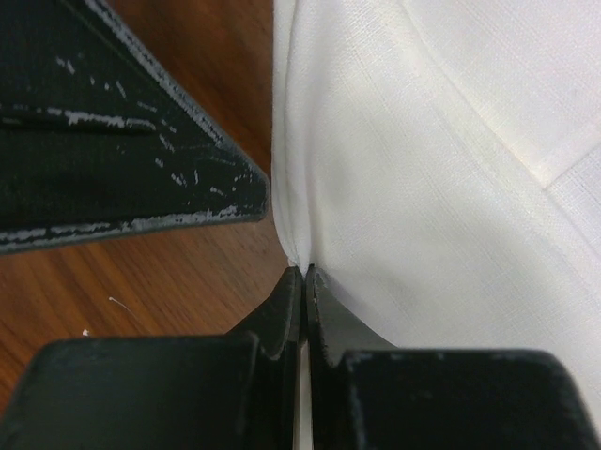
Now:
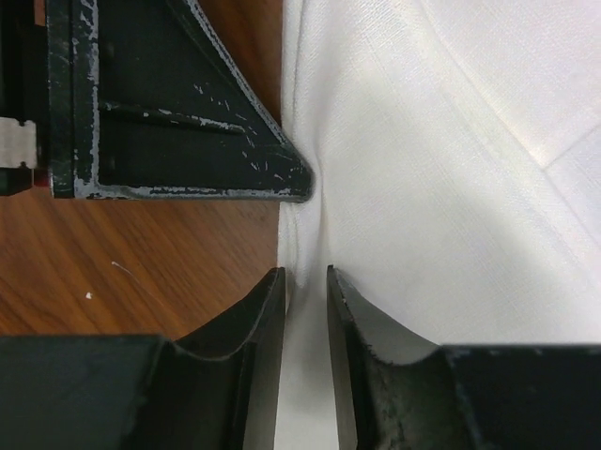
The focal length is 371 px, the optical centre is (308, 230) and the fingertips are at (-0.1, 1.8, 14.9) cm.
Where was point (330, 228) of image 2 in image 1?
[322, 250]
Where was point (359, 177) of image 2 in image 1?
[350, 196]
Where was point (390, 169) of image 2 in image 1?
[381, 188]
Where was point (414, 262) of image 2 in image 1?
[410, 285]
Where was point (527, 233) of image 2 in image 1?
[529, 255]
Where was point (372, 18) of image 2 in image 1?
[363, 35]
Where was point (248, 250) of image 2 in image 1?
[251, 285]
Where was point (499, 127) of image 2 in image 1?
[495, 145]
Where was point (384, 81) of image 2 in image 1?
[375, 98]
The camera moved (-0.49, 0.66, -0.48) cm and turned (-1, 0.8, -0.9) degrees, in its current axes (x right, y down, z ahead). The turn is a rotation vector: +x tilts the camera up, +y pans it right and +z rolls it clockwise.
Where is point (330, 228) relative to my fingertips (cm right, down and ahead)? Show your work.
Match in image 1: (322, 250)
Lens distortion: small
Without the rotation = (322, 250) rotated by (1, -0.8, 0.9) degrees = (317, 244)
Shift in y = 244 − 228 = 16 px
Pixels from centre = 244 − 230 = 14 px
Depth = (focal length × move down − pixels from centre × move ahead) ÷ shift = (371 × 0.66 − 14 × (-0.48)) ÷ 16 = (244.86 − (-6.72)) ÷ 16 = 251.58 ÷ 16 = 15.7 cm
Right of the camera = (x − centre x) × depth ÷ focal length = (330 − 308) × 15.7 ÷ 371 = 0.9 cm
Down from the camera = (y − centre y) × depth ÷ focal length = (228 − 230) × 15.7 ÷ 371 = -0.1 cm
From the fingertips = (right, down, depth) − fingertips = (0.9, -0.1, 15.7) − (-0.1, 1.8, 14.9) = (1.0, -1.9, 0.8) cm
Is that point where the fingertips would close? no
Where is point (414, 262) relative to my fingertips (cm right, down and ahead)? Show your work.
Match in image 1: (410, 285)
Lens distortion: small
Without the rotation = (410, 285) rotated by (1, -0.8, 0.9) degrees = (403, 280)
Shift in y = 280 − 262 = 18 px
Pixels from centre = 280 − 230 = 50 px
Depth = (focal length × move down − pixels from centre × move ahead) ÷ shift = (371 × 0.66 − 50 × (-0.48)) ÷ 18 = (244.86 − (-24)) ÷ 18 = 268.86 ÷ 18 = 14.9 cm
Right of the camera = (x − centre x) × depth ÷ focal length = (414 − 308) × 14.9 ÷ 371 = 4.3 cm
Down from the camera = (y − centre y) × depth ÷ focal length = (262 − 230) × 14.9 ÷ 371 = 1.3 cm
From the fingertips = (right, down, depth) − fingertips = (4.3, 1.3, 14.9) − (-0.1, 1.8, 14.9) = (4.4, -0.5, 0.0) cm
Is that point where the fingertips would close? maybe
